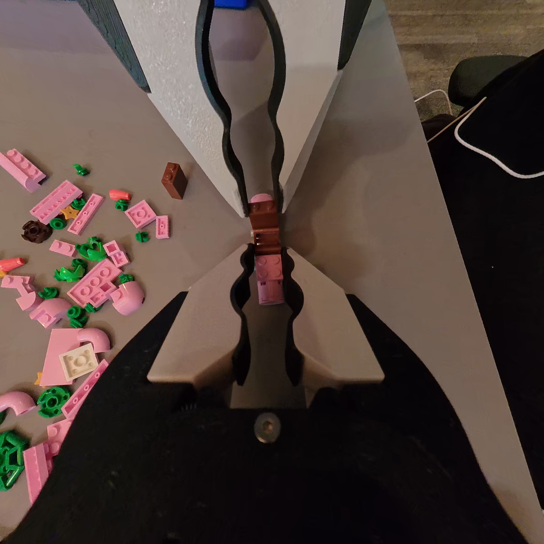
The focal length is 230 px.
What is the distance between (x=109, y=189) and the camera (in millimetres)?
170

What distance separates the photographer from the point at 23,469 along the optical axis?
0.124 metres

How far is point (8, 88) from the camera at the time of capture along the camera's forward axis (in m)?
0.188

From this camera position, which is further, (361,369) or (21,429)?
(21,429)

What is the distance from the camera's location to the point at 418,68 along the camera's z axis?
1210 millimetres

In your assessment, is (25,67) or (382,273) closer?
(382,273)

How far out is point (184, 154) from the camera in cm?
18.0

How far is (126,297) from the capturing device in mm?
141

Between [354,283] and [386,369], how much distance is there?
0.321 feet

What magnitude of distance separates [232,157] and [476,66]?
1.332 feet

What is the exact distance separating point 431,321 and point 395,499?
5.60 inches

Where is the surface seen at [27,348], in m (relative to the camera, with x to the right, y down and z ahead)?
(-0.151, 0.047, 0.140)

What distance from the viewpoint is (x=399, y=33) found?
126.0 cm

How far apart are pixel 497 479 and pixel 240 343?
18.0 centimetres

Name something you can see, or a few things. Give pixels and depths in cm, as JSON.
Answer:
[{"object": "pink-brown lego subassembly", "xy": [266, 235], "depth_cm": 14.3}]

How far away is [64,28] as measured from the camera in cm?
20.7

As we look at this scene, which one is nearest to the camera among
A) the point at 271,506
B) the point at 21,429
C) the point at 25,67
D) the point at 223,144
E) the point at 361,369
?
the point at 271,506

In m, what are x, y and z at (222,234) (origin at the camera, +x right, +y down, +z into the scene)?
(-0.036, -0.027, 0.164)
